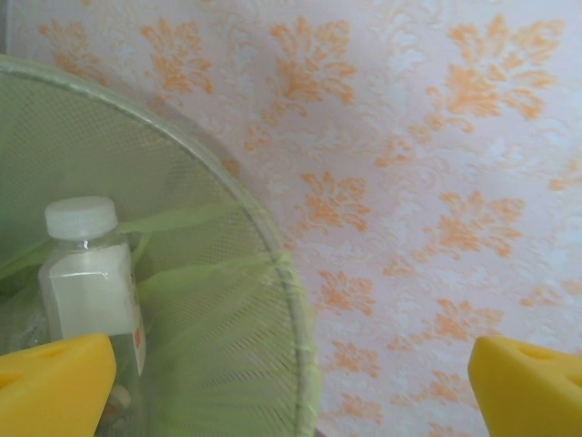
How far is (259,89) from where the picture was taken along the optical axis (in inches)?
8.93

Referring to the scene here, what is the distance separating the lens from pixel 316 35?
195mm

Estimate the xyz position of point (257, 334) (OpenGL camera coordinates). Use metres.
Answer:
(-0.016, -0.066, -0.204)

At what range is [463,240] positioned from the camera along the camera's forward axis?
0.773ft

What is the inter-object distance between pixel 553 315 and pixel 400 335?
0.114 metres

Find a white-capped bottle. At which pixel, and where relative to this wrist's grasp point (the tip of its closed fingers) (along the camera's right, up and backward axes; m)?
[90,274], offset (-0.118, 0.002, -0.119)

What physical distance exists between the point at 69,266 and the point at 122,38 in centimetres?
15.5

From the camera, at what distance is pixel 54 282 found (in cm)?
21.1

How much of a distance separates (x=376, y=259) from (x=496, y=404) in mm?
191

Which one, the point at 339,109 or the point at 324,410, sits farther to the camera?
the point at 324,410

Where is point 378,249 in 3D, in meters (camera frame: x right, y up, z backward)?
(0.069, -0.023, -0.266)

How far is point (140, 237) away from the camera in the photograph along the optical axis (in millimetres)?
238

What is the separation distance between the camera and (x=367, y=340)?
0.333 metres

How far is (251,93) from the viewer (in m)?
0.230

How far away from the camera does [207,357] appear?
23.0 cm

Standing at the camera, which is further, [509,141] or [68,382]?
[509,141]

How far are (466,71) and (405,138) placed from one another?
4.7 centimetres

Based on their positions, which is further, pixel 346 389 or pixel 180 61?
pixel 346 389
